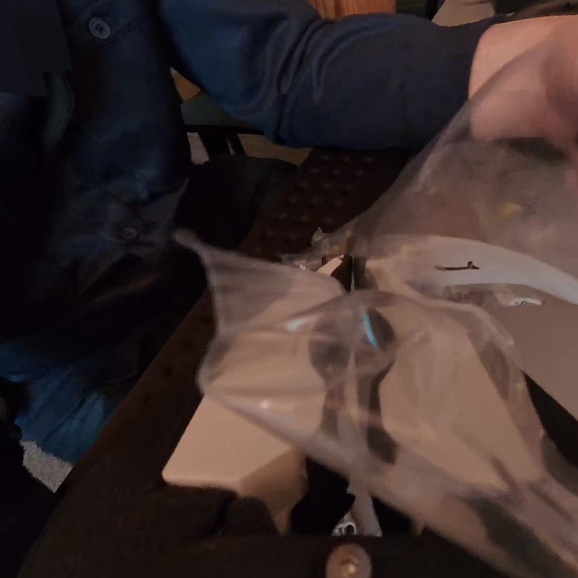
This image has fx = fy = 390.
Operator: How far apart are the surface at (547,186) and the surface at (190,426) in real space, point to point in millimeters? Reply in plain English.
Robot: Around 197 millimeters.
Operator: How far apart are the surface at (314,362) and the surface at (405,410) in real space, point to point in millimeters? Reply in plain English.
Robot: Around 22 millimeters.
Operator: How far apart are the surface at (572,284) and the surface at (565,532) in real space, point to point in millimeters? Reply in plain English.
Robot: Around 112 millimeters.
